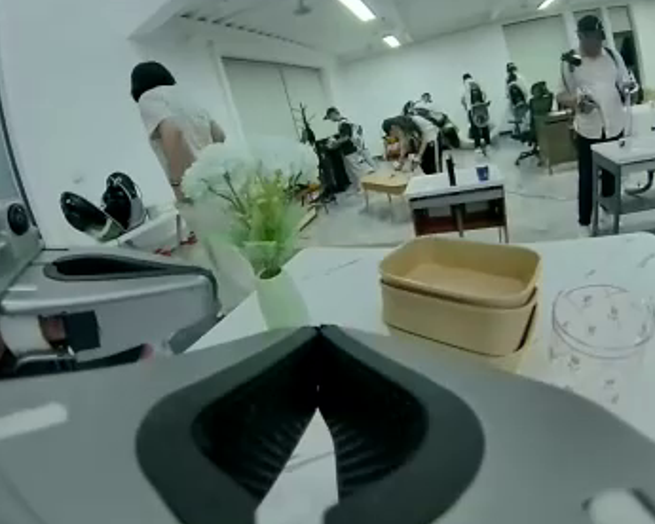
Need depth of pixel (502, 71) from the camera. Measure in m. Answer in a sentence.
I'd estimate 4.07 m.
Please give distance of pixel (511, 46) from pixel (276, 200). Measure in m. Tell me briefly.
About 6.32 m apart.
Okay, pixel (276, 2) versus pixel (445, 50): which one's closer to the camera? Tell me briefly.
Should be pixel (276, 2).
